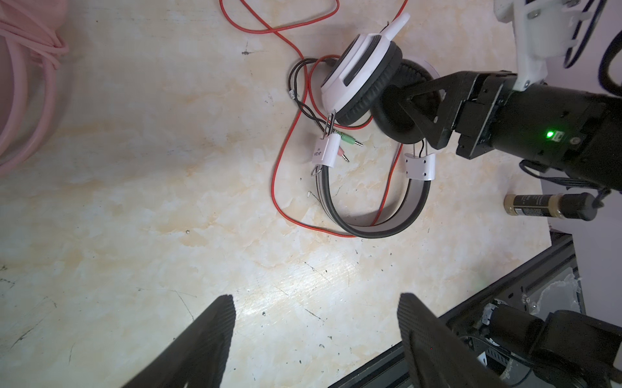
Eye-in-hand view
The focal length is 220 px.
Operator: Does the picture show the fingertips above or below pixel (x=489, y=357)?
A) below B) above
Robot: B) above
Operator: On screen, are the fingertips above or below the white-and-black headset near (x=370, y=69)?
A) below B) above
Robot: A) below
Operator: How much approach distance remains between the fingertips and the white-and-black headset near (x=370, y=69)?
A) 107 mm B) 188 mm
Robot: B) 188 mm
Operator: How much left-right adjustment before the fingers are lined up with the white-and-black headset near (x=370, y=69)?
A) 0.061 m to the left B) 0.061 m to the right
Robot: B) 0.061 m to the right
